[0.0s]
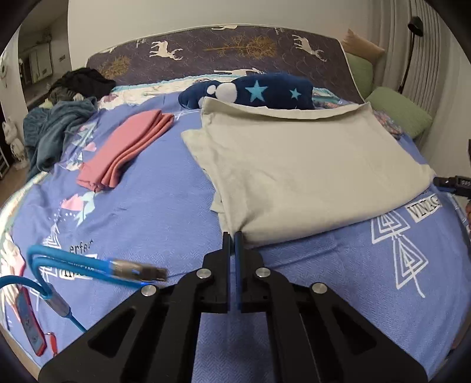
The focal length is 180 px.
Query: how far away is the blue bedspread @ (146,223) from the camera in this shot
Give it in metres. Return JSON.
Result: {"answer_m": 0.173}
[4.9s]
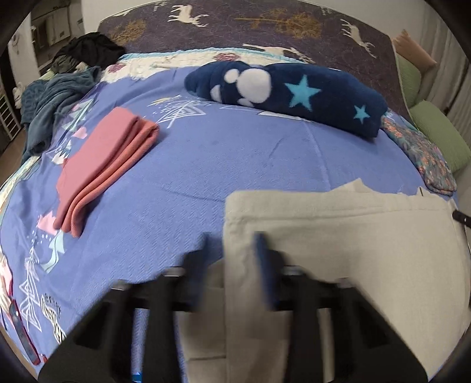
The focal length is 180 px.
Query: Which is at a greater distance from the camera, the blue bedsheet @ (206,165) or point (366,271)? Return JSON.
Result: {"answer": "blue bedsheet @ (206,165)"}
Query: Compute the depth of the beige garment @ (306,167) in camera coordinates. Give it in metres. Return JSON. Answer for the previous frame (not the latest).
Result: {"answer_m": 0.206}
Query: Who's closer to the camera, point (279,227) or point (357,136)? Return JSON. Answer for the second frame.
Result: {"answer": "point (279,227)"}
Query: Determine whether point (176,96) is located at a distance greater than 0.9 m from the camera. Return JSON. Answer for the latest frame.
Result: {"answer": false}
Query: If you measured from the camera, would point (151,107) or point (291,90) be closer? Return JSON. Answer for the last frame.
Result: {"answer": "point (291,90)"}
